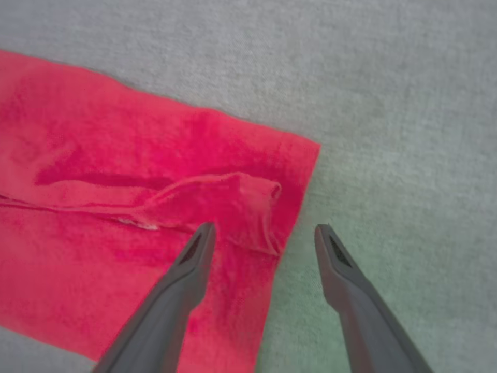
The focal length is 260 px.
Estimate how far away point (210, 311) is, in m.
0.125
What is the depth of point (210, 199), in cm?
12.2
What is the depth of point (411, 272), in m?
0.121
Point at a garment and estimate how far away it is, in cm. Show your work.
Position in the image: (86, 169)
Edge pixels: (50, 343), (127, 87)
Apparent span = √((127 - 50)² + (343 - 87)²) = 267 px
Real span ≈ 14.9 cm
Depth = focal length · real span / apparent span = 260 · 14.9 / 267 = 14.5 cm
